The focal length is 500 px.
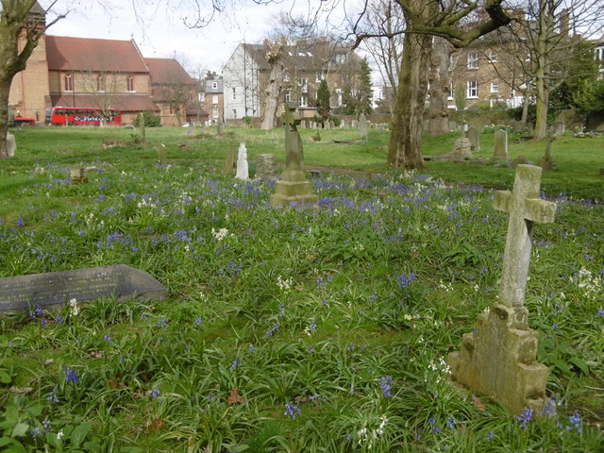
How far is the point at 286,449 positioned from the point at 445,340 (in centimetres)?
193

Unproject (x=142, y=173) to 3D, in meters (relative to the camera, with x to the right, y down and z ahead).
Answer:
(-4.51, -1.50, 14.10)

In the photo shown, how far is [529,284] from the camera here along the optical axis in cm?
540

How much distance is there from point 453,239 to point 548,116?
127 feet

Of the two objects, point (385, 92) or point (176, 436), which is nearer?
point (176, 436)

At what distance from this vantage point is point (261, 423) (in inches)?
129

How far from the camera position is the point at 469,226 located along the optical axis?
298 inches

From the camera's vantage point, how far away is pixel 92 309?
16.2ft

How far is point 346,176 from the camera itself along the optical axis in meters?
14.1

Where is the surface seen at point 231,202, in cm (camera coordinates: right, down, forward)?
(-131, -45, 933)

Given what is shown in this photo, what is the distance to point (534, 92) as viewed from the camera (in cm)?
2820

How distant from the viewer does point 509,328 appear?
3.26 m

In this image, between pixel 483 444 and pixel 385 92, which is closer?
pixel 483 444

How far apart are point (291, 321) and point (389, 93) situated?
211ft

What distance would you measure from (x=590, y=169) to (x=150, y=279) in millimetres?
17617

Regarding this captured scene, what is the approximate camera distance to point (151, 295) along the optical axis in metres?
5.29

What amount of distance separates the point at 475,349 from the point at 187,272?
11.7 ft

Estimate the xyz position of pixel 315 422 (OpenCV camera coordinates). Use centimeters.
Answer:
(9, 129, 329)

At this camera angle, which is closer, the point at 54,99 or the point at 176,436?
the point at 176,436

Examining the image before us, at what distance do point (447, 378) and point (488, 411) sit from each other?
1.36 ft

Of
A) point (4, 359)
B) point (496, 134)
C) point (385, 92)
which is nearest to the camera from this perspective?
point (4, 359)

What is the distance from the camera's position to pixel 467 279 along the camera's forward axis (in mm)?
5789

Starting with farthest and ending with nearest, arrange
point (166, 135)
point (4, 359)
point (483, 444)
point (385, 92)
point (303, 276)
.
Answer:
point (385, 92), point (166, 135), point (303, 276), point (4, 359), point (483, 444)
